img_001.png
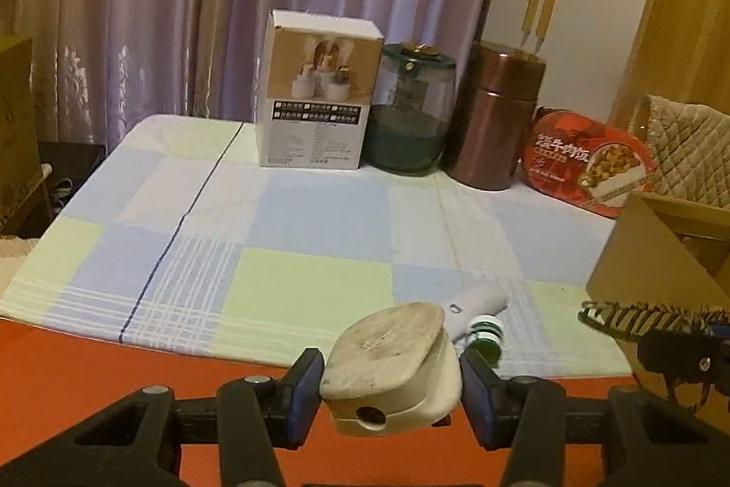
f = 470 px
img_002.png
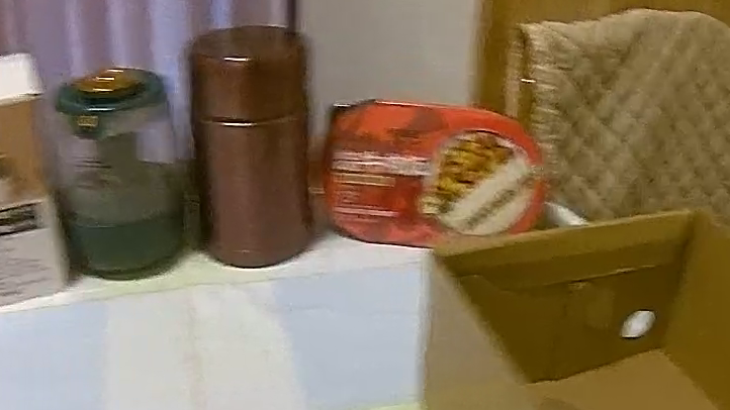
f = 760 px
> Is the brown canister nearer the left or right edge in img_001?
right
